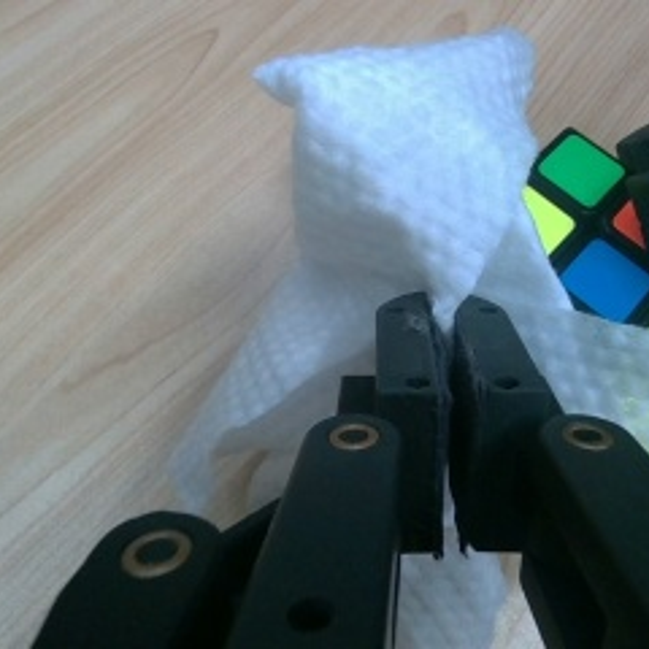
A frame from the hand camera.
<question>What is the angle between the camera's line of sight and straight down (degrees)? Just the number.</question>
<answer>24</answer>
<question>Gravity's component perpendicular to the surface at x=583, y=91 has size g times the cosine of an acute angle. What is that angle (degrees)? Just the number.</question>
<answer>0</answer>
